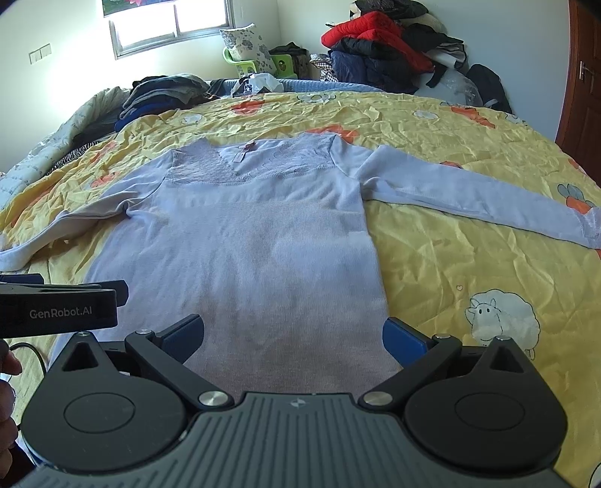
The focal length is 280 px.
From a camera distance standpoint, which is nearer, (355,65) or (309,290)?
(309,290)

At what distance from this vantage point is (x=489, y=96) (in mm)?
1269

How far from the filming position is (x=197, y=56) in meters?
1.87

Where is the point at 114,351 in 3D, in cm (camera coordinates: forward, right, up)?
(7.1, -5.8, -3.2)

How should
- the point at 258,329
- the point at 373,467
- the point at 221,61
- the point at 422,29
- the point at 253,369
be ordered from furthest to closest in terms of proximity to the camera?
the point at 221,61 → the point at 422,29 → the point at 258,329 → the point at 253,369 → the point at 373,467

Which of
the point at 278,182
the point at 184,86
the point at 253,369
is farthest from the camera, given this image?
the point at 184,86

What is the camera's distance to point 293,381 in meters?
0.16

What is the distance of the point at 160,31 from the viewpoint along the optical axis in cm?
154.2

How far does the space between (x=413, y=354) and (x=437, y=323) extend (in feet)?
0.35

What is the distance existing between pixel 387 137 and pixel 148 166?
1.337 feet

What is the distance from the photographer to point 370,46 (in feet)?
3.91

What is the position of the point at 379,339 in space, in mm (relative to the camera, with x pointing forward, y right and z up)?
(176, 55, -60)

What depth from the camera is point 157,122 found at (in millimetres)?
649

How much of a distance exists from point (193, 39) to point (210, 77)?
1.384ft

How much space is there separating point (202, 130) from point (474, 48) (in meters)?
2.01

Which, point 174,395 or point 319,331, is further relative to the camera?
point 319,331

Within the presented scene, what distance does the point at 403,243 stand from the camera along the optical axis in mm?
249

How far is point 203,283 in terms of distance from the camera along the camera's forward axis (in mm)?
226

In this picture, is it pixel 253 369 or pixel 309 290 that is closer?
pixel 253 369

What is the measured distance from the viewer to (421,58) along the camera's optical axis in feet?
4.13

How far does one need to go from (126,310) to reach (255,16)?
298.2 centimetres

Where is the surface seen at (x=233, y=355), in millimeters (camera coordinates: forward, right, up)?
(177, -43, -70)
